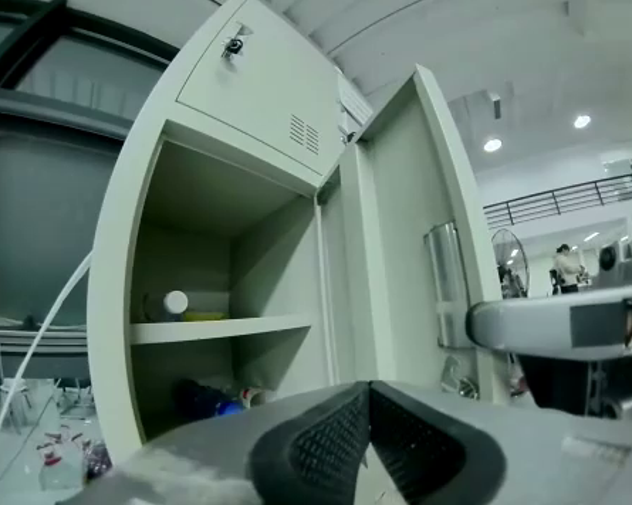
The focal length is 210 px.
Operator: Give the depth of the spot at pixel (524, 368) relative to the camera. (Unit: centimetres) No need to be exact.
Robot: ~9 cm
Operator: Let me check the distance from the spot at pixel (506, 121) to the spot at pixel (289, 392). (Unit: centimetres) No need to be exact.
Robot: ~616 cm
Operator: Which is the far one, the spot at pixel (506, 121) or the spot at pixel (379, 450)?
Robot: the spot at pixel (506, 121)
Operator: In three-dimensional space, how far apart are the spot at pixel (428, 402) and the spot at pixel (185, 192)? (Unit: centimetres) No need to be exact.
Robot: ~43 cm
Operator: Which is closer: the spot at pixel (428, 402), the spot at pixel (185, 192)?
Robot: the spot at pixel (428, 402)
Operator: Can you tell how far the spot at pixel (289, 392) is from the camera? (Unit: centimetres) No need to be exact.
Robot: ~37 cm
